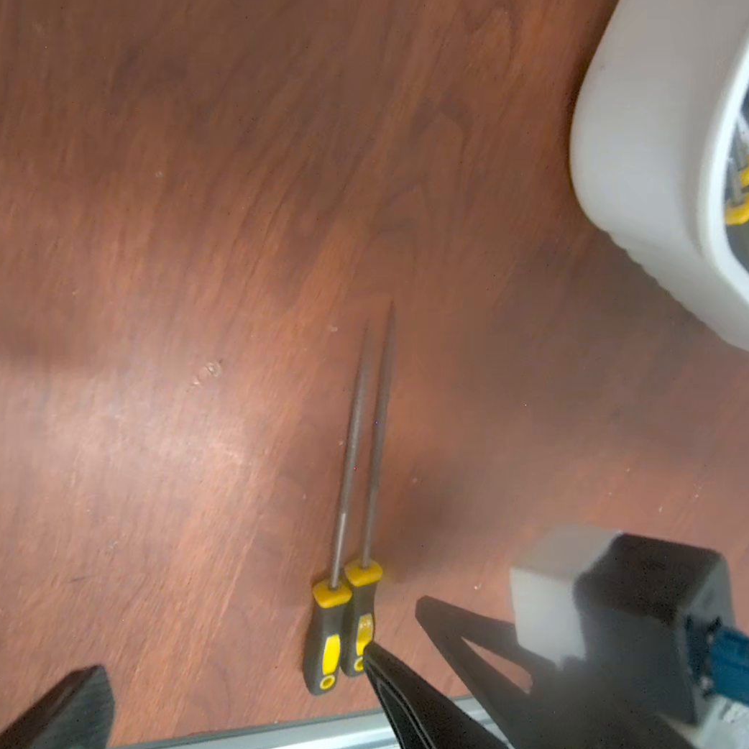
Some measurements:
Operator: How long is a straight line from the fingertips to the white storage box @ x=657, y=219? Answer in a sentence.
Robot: It measures 16.6 centimetres.
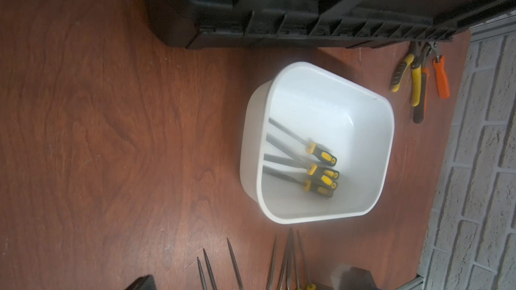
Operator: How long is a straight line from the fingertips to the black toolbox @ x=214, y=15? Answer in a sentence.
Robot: It measures 13.6 centimetres.
